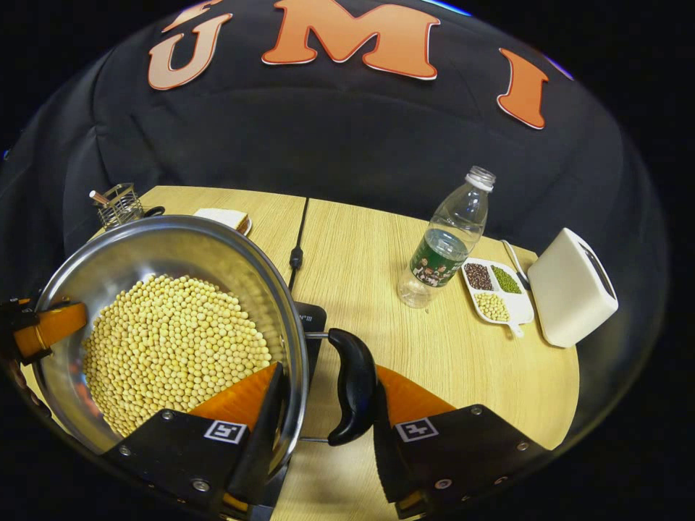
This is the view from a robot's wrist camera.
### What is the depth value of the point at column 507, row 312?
327mm.

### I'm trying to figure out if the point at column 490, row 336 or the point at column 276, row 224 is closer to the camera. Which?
The point at column 490, row 336.

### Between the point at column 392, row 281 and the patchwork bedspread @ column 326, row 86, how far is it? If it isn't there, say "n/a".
n/a

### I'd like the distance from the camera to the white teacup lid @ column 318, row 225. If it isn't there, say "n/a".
n/a

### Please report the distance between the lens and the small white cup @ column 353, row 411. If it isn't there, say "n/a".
n/a

